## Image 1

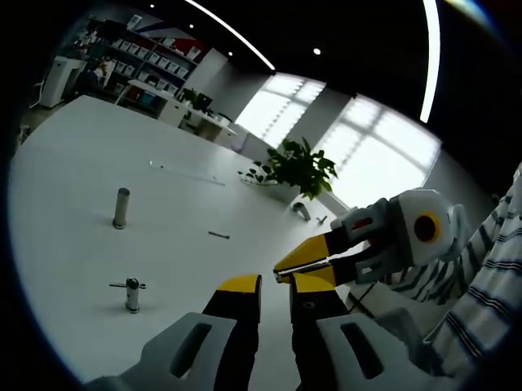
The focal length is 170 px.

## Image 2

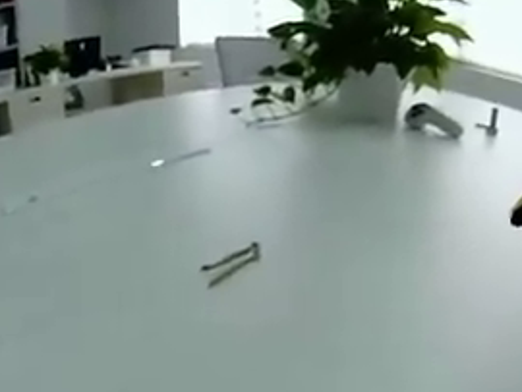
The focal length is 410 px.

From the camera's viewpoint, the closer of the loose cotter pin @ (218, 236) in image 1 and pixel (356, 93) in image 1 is the loose cotter pin @ (218, 236) in image 1.
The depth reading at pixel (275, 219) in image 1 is 0.66 m.
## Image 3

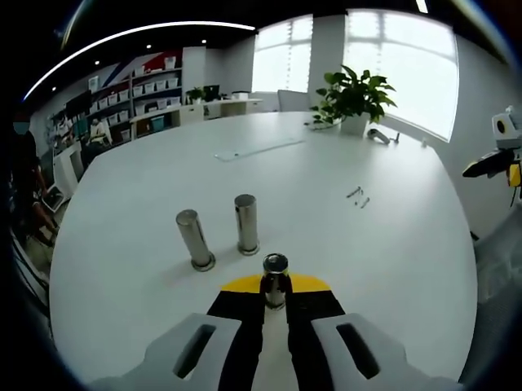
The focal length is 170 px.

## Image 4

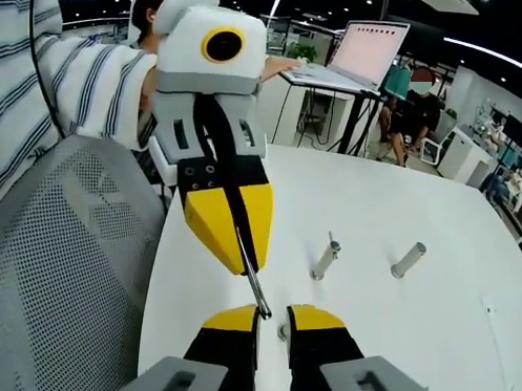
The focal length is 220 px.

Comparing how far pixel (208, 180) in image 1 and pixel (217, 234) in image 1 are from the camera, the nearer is pixel (217, 234) in image 1.
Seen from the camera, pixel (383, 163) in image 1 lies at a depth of 2.15 m.
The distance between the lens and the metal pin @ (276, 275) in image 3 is 0.09 m.
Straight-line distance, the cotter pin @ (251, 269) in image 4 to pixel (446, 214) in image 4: 0.59 m.
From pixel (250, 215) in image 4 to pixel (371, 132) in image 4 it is 2.34 m.
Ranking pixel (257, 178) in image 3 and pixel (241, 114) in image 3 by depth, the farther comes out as pixel (241, 114) in image 3.
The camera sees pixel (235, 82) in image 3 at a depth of 3.98 m.
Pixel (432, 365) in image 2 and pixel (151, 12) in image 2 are 5.03 m apart.
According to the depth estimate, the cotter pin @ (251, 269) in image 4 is 0.11 m from the camera.
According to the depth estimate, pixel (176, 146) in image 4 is 0.12 m from the camera.
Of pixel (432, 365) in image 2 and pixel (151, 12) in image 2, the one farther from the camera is pixel (151, 12) in image 2.
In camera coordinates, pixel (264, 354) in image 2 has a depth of 0.21 m.
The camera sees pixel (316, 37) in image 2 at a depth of 0.79 m.
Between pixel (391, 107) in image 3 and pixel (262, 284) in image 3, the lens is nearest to pixel (262, 284) in image 3.
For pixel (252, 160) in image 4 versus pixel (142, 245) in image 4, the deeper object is pixel (142, 245) in image 4.
